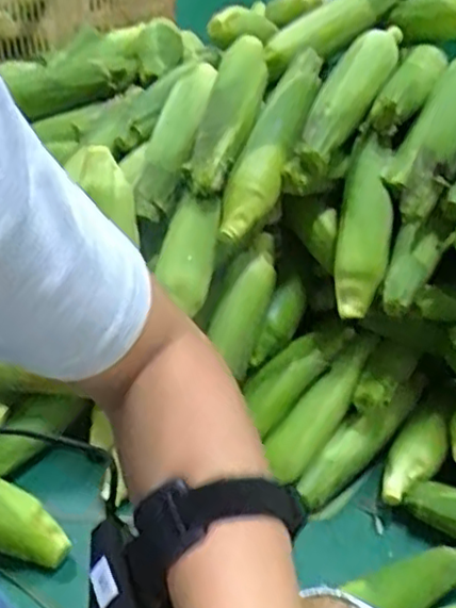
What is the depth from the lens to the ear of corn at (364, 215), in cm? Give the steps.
Edges: (375, 136), (352, 319)
True span parallel to the image plane ~ 19.5 cm
Span in pixels = sqrt((375 - 352)**2 + (319 - 136)**2) = 184 px
Focal length ~ 710 px
Distance from the camera = focal length * true span / span in pixels = 710 * 19.5 / 184 = 75.2 cm
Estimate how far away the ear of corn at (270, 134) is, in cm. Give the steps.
Edges: (309, 48), (230, 244)
True span parallel to the image plane ~ 22.6 cm
Span in pixels = sqrt((309 - 230)**2 + (244 - 48)**2) = 211 px
Distance from the camera = focal length * true span / span in pixels = 710 * 22.6 / 211 = 76.0 cm
